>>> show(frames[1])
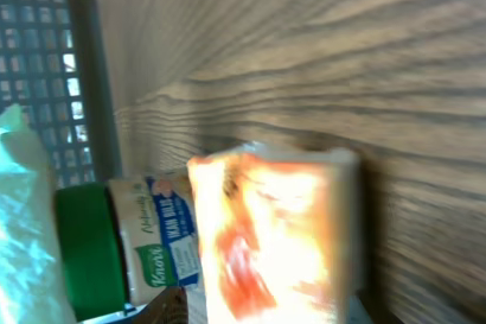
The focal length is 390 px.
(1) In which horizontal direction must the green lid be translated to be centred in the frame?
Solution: right
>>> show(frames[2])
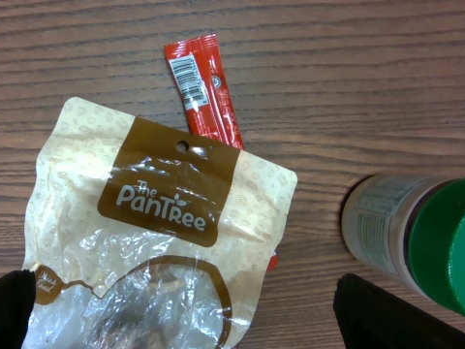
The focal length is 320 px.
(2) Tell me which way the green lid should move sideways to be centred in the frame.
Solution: left
